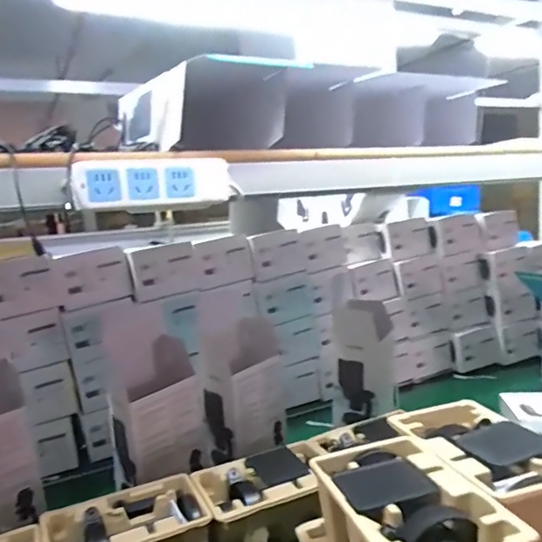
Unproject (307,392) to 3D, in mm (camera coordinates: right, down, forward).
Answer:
(96, 321, 1317)

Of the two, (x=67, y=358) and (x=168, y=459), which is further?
(x=67, y=358)

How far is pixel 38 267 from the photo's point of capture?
1.033 m

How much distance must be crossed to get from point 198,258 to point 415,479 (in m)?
0.747

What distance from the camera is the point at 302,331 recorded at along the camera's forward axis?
4.272 feet

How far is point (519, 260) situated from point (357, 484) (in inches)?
47.30

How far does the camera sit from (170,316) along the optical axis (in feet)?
3.743

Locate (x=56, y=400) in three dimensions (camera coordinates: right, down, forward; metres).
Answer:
(-0.450, 0.272, 1.049)

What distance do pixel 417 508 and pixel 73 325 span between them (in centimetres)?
79.9

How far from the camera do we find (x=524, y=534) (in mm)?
457

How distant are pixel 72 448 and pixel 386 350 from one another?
2.340 ft

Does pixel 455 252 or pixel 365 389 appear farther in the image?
pixel 455 252

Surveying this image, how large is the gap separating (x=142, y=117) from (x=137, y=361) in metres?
0.542

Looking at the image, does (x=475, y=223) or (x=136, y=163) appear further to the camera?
(x=475, y=223)

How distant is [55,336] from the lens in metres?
1.041

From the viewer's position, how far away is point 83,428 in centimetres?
107.8

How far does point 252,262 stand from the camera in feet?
4.103

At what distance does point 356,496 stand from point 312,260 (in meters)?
0.847

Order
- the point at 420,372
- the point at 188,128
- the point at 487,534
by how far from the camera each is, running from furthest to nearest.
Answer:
1. the point at 420,372
2. the point at 188,128
3. the point at 487,534

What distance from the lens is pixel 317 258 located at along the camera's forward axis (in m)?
1.361

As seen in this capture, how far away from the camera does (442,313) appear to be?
1476 millimetres

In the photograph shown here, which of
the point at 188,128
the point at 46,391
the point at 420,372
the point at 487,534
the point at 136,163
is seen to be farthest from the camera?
the point at 420,372

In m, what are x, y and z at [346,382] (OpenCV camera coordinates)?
(0.170, 0.251, 1.127)
